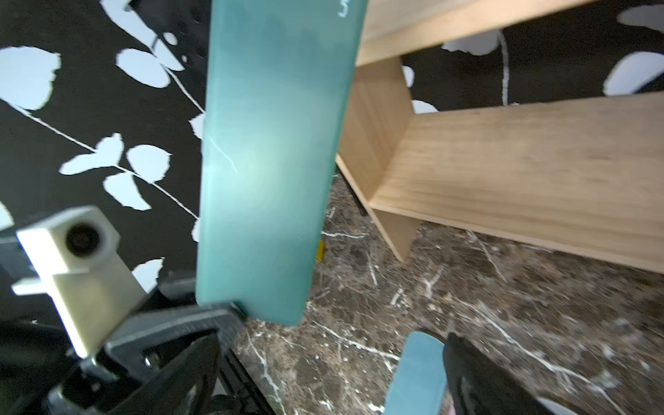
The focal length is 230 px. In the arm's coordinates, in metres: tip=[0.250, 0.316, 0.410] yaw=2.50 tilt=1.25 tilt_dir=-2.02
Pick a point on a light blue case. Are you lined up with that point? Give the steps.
Light blue case: at (282, 45)
Going straight down, the gripper lands: below the picture
Gap right in the picture ≈ 0.018 m
Gap up in the picture ≈ 0.097 m
Picture right, in the arm's axes = (cos(yaw), sin(yaw)) = (cos(2.50), sin(2.50)) = (-0.801, 0.598)
Picture up, in the arm's axes = (-sin(yaw), cos(yaw)) = (-0.598, -0.801)
Move = gap right · picture right + gap up · picture up = 0.018 · (-0.801, 0.598) + 0.097 · (-0.598, -0.801) = (-0.072, -0.067) m
Goal = tip + move = (0.250, 0.316) + (-0.072, -0.067) = (0.178, 0.249) m
Distance to move = √((-0.072)² + (-0.067)²) = 0.098 m
Lined up (within 0.02 m)? 0.098 ≥ 0.02, so no
